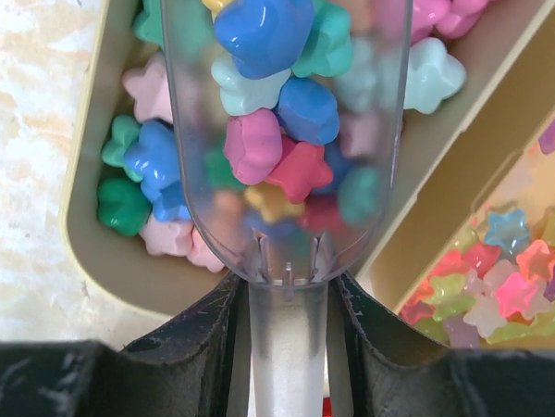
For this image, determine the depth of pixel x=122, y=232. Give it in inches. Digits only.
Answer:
6.0
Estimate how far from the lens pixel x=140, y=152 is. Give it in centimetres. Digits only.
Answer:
13.5
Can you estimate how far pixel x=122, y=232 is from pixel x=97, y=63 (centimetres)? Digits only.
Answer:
6.7
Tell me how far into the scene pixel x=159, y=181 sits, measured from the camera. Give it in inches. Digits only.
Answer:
5.5
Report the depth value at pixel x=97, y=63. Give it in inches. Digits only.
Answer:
4.2
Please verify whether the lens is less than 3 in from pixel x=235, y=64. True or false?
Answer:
false
